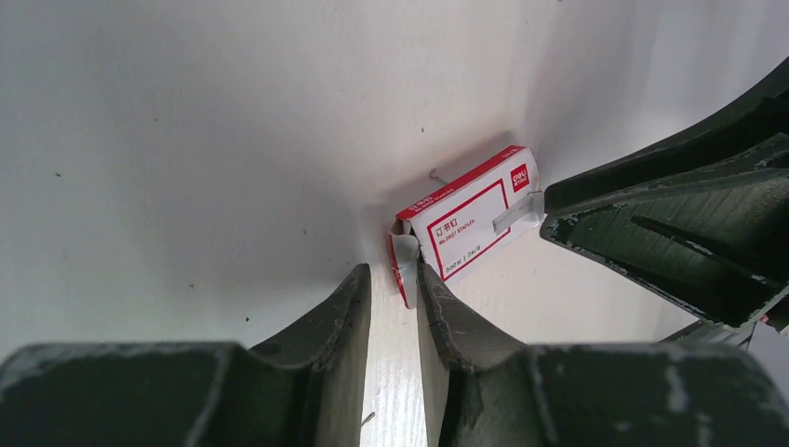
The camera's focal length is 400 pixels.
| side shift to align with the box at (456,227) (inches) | 1.0 right |
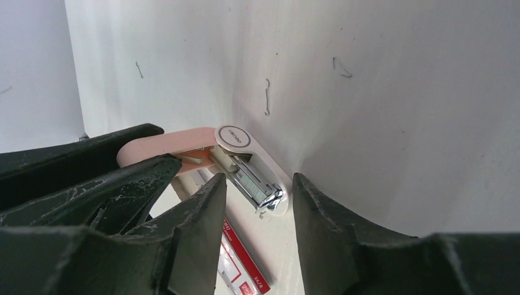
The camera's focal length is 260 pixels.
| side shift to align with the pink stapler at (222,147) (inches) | 0.8 left |
